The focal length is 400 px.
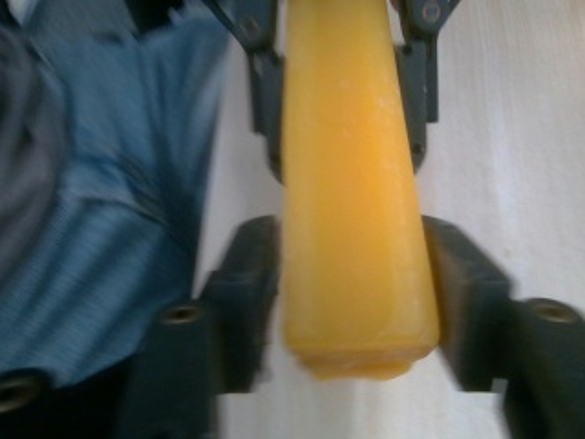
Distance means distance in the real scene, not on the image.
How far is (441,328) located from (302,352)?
28 millimetres

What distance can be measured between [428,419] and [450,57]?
6.64 inches

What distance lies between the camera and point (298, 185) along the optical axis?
84mm

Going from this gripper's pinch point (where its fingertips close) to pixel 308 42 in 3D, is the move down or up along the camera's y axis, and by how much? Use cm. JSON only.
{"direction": "up", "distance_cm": 5.3}

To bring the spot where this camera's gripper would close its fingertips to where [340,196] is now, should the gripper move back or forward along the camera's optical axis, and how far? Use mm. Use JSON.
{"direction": "back", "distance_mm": 30}

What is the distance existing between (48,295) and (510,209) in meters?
0.224

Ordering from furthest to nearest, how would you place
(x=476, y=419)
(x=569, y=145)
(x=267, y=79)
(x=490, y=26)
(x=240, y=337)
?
(x=490, y=26) → (x=569, y=145) → (x=476, y=419) → (x=267, y=79) → (x=240, y=337)

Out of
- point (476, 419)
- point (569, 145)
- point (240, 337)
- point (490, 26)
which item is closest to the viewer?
point (240, 337)

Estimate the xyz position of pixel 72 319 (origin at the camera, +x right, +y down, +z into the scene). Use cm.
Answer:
(-10.9, 4.9, 19.9)

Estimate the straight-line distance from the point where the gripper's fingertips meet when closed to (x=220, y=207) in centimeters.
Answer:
9.4

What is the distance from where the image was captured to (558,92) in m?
0.184

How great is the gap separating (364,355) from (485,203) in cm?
13.1

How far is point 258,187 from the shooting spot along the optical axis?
0.191 meters

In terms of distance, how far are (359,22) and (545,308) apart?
0.259 ft

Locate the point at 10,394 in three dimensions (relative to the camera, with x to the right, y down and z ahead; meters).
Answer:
(-0.041, 0.026, 0.059)

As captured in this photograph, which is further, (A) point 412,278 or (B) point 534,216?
(B) point 534,216

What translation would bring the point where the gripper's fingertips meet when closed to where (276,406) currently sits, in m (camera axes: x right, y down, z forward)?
(-0.020, 0.070, 0.055)

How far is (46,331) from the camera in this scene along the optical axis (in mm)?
197

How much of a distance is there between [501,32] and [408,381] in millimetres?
175

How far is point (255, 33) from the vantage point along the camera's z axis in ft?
0.308

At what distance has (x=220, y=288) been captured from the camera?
2.95 inches

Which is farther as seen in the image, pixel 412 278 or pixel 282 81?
pixel 282 81

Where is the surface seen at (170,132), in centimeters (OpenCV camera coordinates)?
(-6.7, -4.8, 22.0)

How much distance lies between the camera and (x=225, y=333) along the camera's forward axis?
7.4cm

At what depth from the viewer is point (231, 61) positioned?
209mm

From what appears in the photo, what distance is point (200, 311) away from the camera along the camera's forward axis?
0.071m
